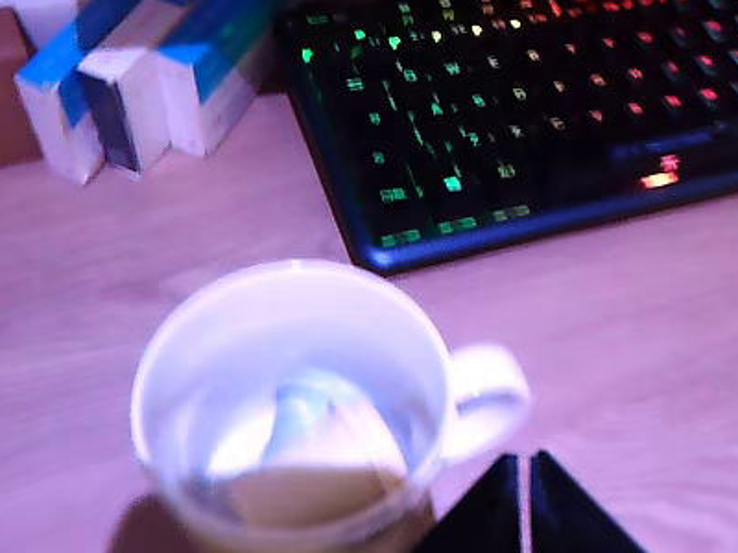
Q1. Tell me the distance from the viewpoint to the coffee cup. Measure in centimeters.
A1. 22.7 centimeters

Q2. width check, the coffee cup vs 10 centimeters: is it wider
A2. no

